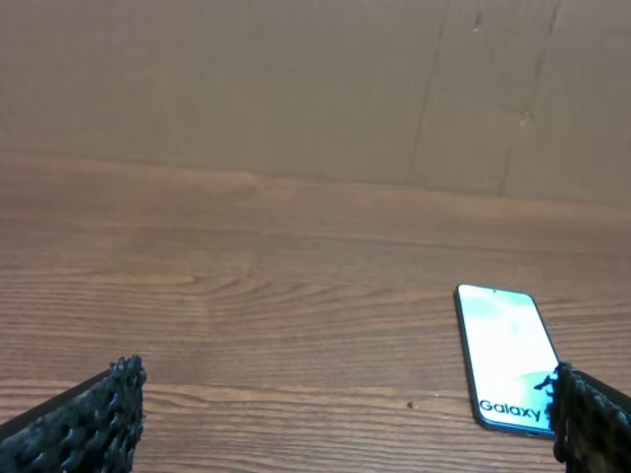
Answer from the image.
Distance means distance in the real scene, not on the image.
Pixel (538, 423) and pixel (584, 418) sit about 23.7 centimeters from each other.
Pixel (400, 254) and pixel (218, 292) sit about 19.6 centimeters from each other.
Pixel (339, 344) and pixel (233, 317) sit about 9.0 centimeters from each other.
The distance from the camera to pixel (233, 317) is 35.6 centimeters.
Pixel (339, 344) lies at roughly 33.7 centimeters from the camera.
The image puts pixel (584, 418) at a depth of 7.9 centimeters.
